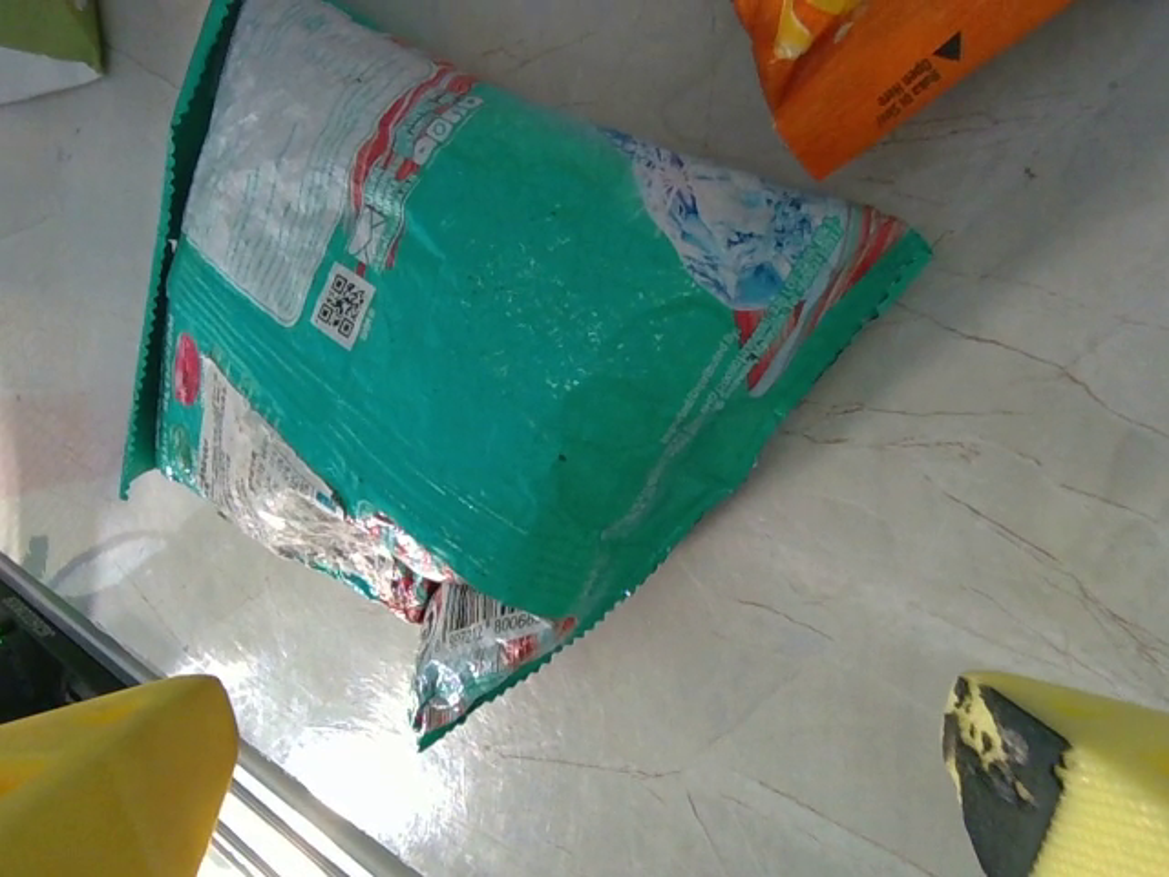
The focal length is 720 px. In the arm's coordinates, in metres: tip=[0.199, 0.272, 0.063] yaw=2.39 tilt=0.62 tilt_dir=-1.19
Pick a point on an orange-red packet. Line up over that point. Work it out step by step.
Orange-red packet: pixel (850, 68)
Going straight down, the gripper lands at: (734, 578)
Offset right in the image ≈ 0.022 m
Offset up in the image ≈ 0.079 m
Image right, in the arm's axes = (cos(yaw), sin(yaw)) = (cos(2.39), sin(2.39)) = (-0.731, 0.683)
Image up, in the arm's axes = (-sin(yaw), cos(yaw)) = (-0.683, -0.731)
Move = offset right × image right + offset up × image up = 0.022 × (-0.731, 0.683) + 0.079 × (-0.683, -0.731) = (-0.070, -0.043) m
Goal = tip + move = (0.199, 0.272) + (-0.070, -0.043) = (0.129, 0.229) m
Length of the move = √((-0.070)² + (-0.043)²) = 0.082 m
Lined up already (within 0.02 m)? 0.082 ≥ 0.02, so no
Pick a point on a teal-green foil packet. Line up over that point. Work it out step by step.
Teal-green foil packet: pixel (472, 337)
Going straight down, the gripper lands at: (734, 578)
Offset right in the image ≈ -0.030 m
Offset up in the image ≈ 0.046 m
Image right, in the arm's axes = (cos(yaw), sin(yaw)) = (cos(2.39), sin(2.39)) = (-0.731, 0.683)
Image up, in the arm's axes = (-sin(yaw), cos(yaw)) = (-0.683, -0.731)
Move = offset right × image right + offset up × image up = -0.030 × (-0.731, 0.683) + 0.046 × (-0.683, -0.731) = (-0.009, -0.054) m
Goal = tip + move = (0.199, 0.272) + (-0.009, -0.054) = (0.190, 0.218) m
Length of the move = √((-0.009)² + (-0.054)²) = 0.055 m
Lined up already (within 0.02 m)? 0.055 ≥ 0.02, so no
